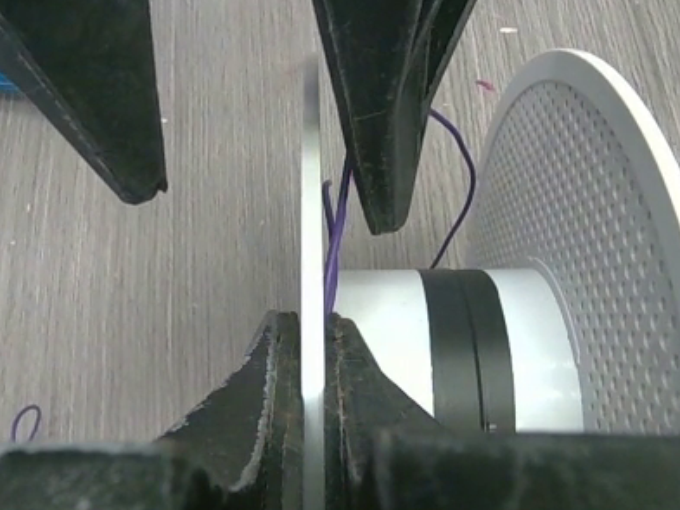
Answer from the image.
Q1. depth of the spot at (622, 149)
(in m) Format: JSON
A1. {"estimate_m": 0.131}

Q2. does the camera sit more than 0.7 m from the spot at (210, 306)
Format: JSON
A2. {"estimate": false}

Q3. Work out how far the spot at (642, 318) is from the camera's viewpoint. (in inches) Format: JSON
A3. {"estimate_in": 5.0}

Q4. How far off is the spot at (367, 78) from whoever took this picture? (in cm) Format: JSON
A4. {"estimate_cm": 11.2}

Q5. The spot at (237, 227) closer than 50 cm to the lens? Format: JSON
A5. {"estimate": true}

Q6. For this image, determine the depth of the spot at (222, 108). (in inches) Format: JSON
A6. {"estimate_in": 14.8}

